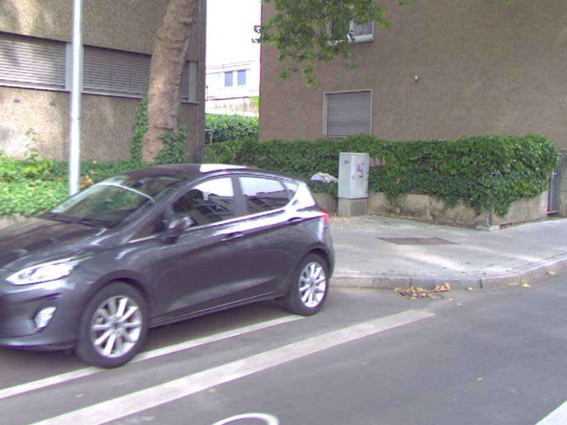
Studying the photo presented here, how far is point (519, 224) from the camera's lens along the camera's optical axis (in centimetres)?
1380

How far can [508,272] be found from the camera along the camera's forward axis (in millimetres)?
8912

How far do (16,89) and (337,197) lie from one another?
7763mm

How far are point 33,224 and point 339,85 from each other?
17.2 metres

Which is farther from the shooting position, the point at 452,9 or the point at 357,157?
the point at 452,9

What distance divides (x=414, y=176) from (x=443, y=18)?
7.02 metres

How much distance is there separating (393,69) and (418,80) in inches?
34.6

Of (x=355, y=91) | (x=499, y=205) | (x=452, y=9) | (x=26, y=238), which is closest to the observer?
(x=26, y=238)

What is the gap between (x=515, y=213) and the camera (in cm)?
1375

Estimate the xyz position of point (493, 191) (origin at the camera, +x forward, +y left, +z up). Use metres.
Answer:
(12.99, -3.96, 0.43)

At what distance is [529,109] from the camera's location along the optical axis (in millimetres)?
17624

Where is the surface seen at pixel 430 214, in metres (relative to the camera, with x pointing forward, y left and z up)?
(13.82, -2.98, -0.01)

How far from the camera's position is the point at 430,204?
13.8 metres

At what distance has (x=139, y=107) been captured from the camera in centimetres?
1173

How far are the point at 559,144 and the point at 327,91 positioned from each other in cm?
711

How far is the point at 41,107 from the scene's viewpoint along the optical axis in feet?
45.4

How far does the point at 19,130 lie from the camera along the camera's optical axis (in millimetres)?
13424

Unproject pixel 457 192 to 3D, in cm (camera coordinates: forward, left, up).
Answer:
(1334, -339, 41)

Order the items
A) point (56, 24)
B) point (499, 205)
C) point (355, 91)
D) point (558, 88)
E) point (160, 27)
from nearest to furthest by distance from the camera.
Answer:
point (160, 27)
point (499, 205)
point (56, 24)
point (558, 88)
point (355, 91)

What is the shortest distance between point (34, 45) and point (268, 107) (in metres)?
10.7

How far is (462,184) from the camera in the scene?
13.3 meters

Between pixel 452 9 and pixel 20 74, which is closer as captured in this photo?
pixel 20 74

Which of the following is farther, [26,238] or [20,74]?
[20,74]
